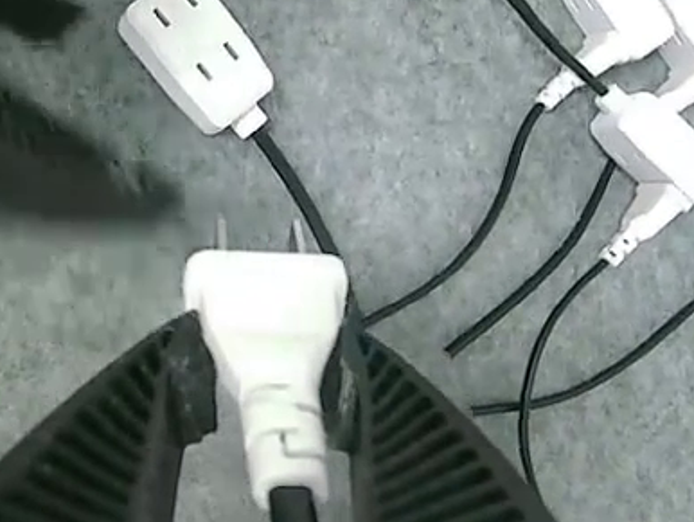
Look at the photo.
the outlet socket at pixel (195, 51) depth estimate = 26.1 cm
distance the outlet socket at pixel (195, 51) to the point at (673, 229) = 23.2 cm
measured depth of the point at (410, 351) = 31.6 cm
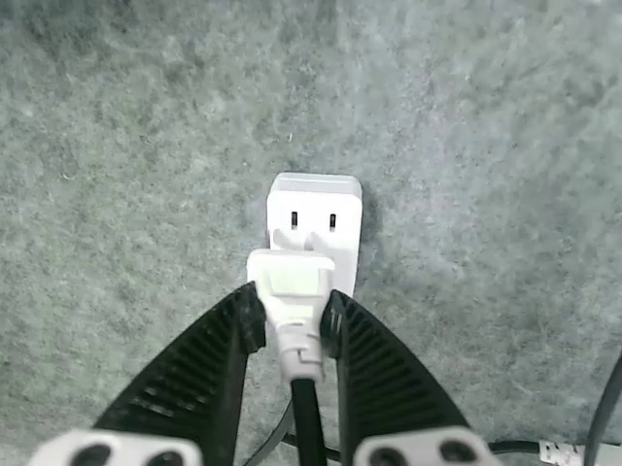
the point at (145, 166) depth estimate = 15.7 cm
distance the outlet socket at pixel (313, 199) to the white plug at pixel (290, 277) = 2.7 cm
measured depth of the white plug at pixel (290, 277) = 12.6 cm
